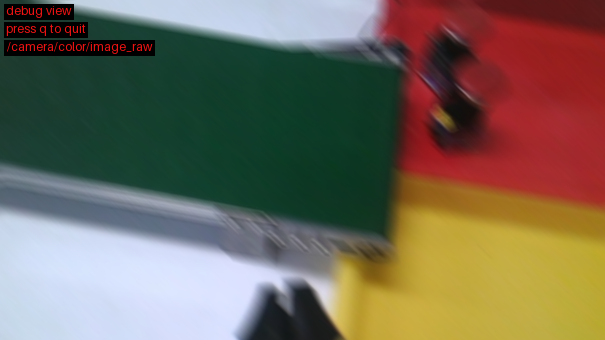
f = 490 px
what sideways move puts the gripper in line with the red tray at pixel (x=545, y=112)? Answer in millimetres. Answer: right 237
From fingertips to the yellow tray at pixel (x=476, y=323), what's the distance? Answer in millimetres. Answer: 283
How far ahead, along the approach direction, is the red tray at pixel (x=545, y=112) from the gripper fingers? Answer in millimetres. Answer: 358
